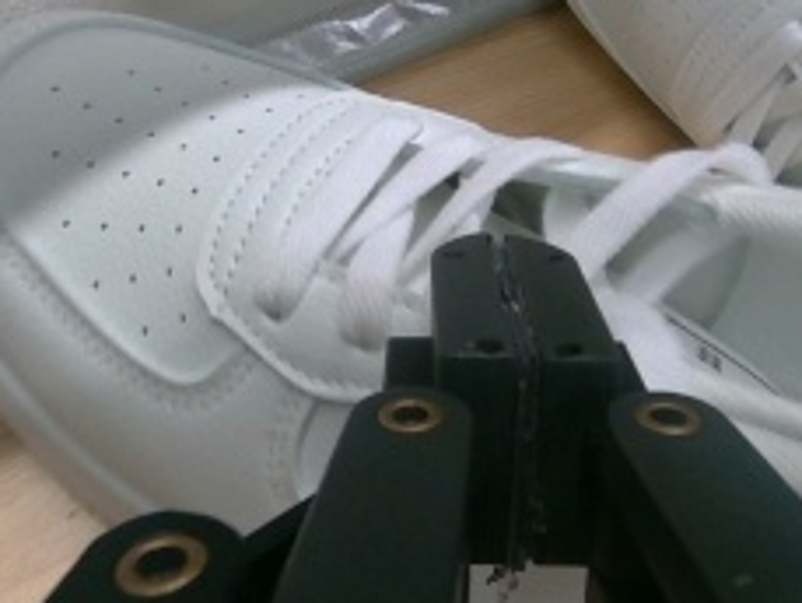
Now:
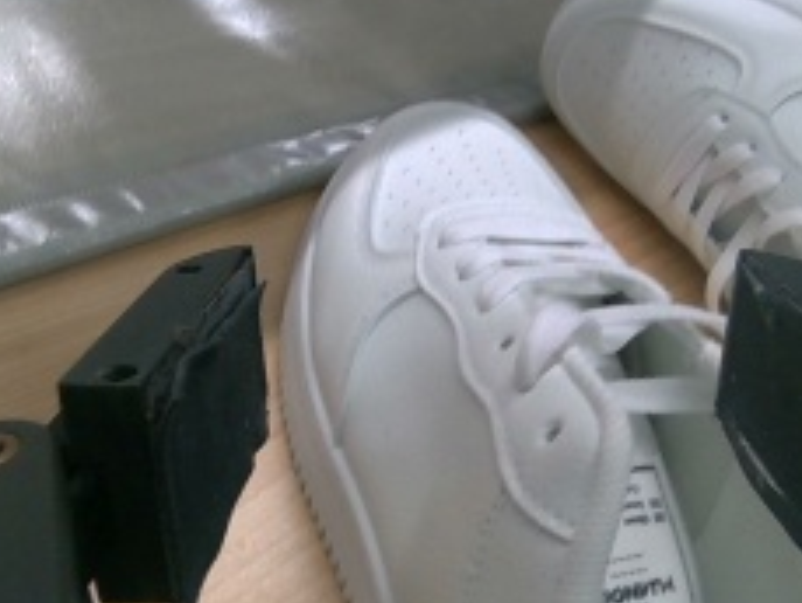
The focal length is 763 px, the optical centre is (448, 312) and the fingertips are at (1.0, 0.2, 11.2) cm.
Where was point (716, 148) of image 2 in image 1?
[792, 72]
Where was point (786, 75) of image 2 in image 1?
out of view
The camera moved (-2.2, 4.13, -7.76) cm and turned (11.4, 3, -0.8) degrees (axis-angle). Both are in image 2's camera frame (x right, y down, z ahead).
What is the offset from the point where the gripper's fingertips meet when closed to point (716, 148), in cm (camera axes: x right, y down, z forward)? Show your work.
In image 1: (792, 72)
Lens distortion: small
Without the rotation = (792, 72) rotated by (-11.4, -3, 0.8) degrees = (735, 238)
Shift in y = 238 − 148 = 90 px
Pixels from centre = 238 − 312 = -74 px
Depth = (focal length × move down − pixels from centre × move ahead) ÷ shift = (763 × 4.13 − (-74) × (-7.76)) ÷ 90 = (3151.19 − 574.24) ÷ 90 = 2576.95 ÷ 90 = 28.6 cm
Right of the camera = (x − centre x) × depth ÷ focal length = (716 − 448) × 28.6 ÷ 763 = 10.0 cm
Down from the camera = (y − centre y) × depth ÷ focal length = (148 − 312) × 28.6 ÷ 763 = -6.1 cm
Offset = (right, down, depth) − fingertips = (10.0, -6.1, 28.6) − (1.0, 0.2, 11.2) = (9.0, -6.3, 17.4) cm
Is that point where the fingertips would close? no
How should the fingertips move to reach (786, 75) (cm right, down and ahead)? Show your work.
In image 1: out of view, so can't triangulate
Depth by eye ≈ 28.1 cm
Right of the camera = (x − centre x) × depth ÷ focal length = (786 − 448) × 28.1 ÷ 763 = 12.4 cm
Down from the camera = (y − centre y) × depth ÷ focal length = (75 − 312) × 28.1 ÷ 763 = -8.7 cm
Offset = (right, down, depth) − fingertips = (12.4, -8.7, 28.1) − (1.0, 0.2, 11.2) = (11.4, -8.9, 16.9) cm
Is that point where the fingertips would close? no
